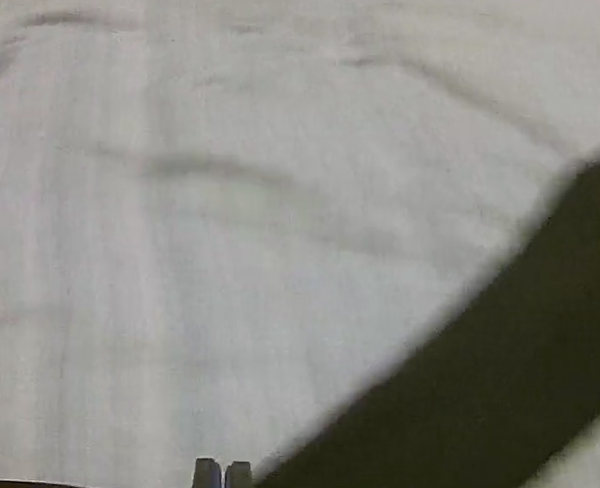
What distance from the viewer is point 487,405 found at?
342 mm

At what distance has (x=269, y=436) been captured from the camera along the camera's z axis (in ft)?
0.923

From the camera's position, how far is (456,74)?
524 millimetres

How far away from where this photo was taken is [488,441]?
0.328 m

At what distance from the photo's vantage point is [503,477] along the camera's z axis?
32.2 centimetres
